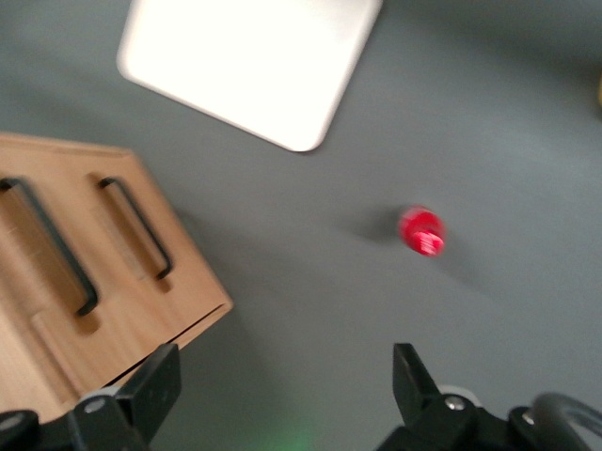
How far is the handle located at <9, 182> from the end of the gripper fingers?

390 mm.

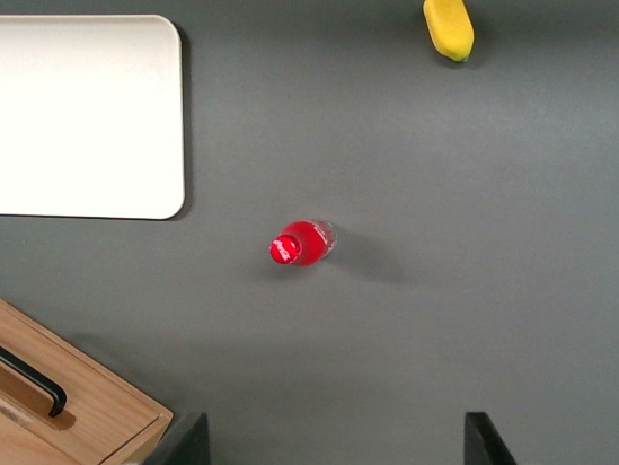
How far is the small red bottle located at <304, 242> from the end of the gripper fingers?

317 mm.

